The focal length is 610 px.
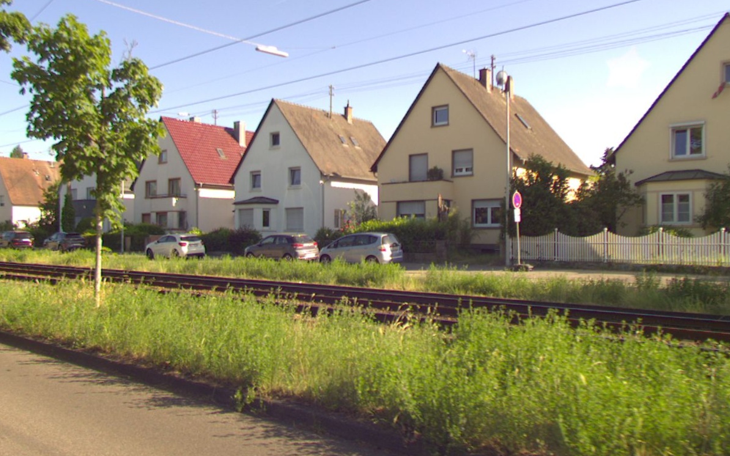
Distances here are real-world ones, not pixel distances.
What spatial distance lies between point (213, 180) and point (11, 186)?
3885 cm

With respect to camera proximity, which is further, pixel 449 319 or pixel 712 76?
pixel 712 76

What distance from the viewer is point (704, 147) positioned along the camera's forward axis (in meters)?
30.3

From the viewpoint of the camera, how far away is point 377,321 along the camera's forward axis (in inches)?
414

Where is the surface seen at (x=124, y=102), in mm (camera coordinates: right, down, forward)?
(-3596, -1811, 8866)

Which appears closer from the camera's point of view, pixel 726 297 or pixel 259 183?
pixel 726 297

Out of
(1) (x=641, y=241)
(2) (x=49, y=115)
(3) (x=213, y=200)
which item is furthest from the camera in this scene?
(3) (x=213, y=200)

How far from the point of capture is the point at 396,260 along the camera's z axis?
2518 centimetres

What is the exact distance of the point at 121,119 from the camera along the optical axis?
891 cm

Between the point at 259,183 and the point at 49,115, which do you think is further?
the point at 259,183

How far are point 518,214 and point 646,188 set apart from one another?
7114 millimetres

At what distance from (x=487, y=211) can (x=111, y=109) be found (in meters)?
26.0

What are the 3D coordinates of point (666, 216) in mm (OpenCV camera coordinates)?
(12696, -470, 26716)

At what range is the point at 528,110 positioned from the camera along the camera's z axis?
43.7 m

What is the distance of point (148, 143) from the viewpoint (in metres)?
9.18

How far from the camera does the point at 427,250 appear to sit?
28.2m

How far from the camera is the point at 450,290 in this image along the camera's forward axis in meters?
14.9

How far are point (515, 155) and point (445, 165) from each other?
12.9 ft

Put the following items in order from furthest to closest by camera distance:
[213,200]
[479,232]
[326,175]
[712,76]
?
[213,200] > [326,175] > [479,232] > [712,76]

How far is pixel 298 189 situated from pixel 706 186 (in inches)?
963

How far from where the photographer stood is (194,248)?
33.5 meters

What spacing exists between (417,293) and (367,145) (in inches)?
1365

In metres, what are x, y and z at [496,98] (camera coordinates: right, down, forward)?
(8.31, -8.06, 39.62)
